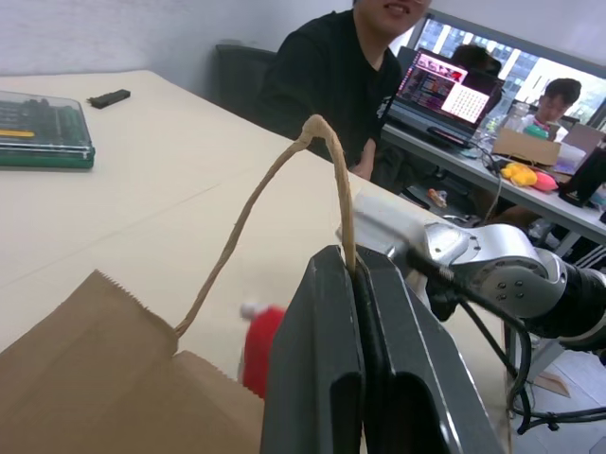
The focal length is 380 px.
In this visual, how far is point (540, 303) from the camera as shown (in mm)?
285

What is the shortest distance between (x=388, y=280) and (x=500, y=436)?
1.129ft

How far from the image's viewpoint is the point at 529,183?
1.11 m

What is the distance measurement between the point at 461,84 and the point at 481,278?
133.5 centimetres

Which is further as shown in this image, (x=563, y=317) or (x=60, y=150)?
(x=60, y=150)

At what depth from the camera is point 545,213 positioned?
1077mm

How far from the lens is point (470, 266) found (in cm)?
27.2

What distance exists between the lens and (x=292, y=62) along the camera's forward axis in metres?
0.94

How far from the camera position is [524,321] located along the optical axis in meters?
0.30

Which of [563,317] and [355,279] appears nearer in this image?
[355,279]

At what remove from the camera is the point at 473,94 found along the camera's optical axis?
1.37 meters

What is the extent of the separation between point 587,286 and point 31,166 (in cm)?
60.0

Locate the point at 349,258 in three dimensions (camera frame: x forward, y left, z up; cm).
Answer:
(8.2, -1.1, -0.6)

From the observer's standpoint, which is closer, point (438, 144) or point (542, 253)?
point (542, 253)

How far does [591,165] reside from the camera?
3.601ft

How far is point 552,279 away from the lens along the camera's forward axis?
0.28m

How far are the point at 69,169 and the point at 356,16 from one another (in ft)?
2.50

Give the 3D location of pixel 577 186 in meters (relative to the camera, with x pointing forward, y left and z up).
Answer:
(1.112, -0.834, 0.131)

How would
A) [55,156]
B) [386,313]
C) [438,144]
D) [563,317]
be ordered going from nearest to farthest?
[386,313] < [563,317] < [55,156] < [438,144]

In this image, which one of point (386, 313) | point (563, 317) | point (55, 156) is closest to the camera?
point (386, 313)

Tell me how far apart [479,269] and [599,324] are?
11.3cm

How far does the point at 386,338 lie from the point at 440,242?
0.23 meters

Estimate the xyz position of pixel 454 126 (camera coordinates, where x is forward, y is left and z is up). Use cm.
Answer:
(141.1, -58.8, 39.4)
